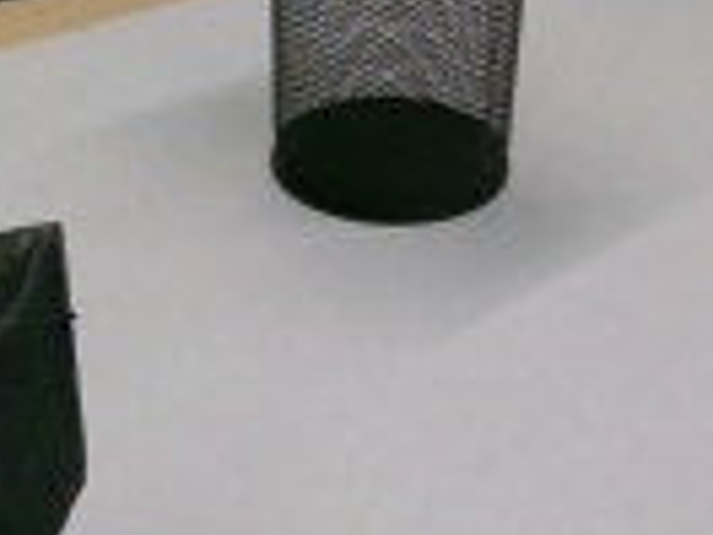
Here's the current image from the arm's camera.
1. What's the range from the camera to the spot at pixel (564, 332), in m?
0.338 meters
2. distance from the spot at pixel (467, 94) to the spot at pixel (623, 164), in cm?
8.6 centimeters
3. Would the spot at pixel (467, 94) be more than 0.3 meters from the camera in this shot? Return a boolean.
True
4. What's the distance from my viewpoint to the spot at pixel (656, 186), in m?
0.410 meters
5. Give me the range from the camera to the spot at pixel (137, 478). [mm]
285 millimeters
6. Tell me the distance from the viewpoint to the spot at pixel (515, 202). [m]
0.399 meters
